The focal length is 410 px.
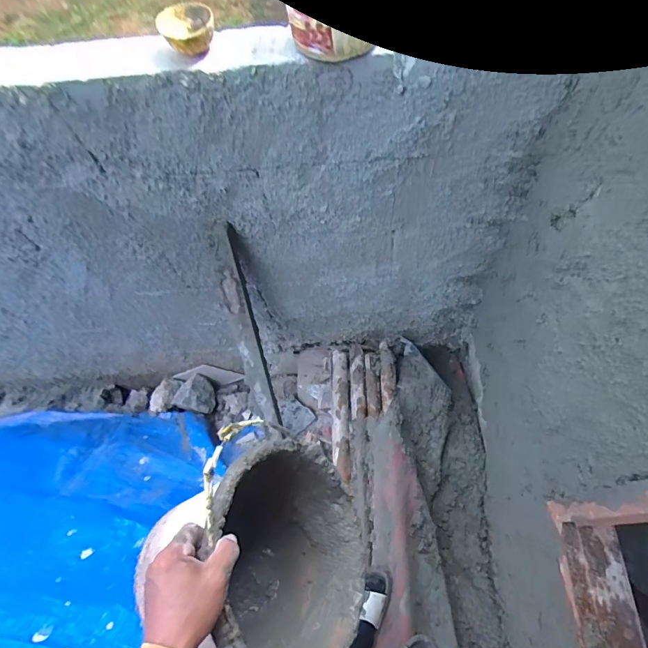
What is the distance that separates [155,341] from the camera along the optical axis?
156.1 centimetres

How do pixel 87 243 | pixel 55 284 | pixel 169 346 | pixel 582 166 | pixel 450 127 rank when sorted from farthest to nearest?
1. pixel 169 346
2. pixel 55 284
3. pixel 87 243
4. pixel 450 127
5. pixel 582 166

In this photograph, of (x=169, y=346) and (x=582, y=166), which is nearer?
(x=582, y=166)

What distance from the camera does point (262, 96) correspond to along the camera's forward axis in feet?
2.501

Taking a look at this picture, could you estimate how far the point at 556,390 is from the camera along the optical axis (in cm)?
76.0

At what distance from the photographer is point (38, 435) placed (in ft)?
5.129

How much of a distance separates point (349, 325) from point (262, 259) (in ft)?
1.406

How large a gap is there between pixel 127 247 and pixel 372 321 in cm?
75.7

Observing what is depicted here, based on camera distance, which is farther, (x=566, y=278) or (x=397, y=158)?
(x=397, y=158)

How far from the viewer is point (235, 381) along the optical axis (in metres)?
1.829

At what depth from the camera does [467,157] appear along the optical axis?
2.799ft

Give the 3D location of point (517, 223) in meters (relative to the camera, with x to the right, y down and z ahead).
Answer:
(0.469, -0.237, 0.970)

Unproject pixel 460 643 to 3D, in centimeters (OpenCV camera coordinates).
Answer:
(39.2, 91.7, 105.0)

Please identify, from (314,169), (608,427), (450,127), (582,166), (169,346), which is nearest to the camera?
(608,427)

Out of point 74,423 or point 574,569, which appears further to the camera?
point 74,423

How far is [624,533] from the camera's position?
1122mm

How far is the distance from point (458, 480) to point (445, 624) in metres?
0.426

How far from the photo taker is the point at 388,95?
749 mm

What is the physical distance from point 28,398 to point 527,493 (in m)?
2.007

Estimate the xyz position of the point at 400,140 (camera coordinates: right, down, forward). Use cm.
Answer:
(15.5, -34.9, 82.0)

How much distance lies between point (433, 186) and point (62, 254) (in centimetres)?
95.3

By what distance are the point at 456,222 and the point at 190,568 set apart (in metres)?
0.916

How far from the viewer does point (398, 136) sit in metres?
0.811
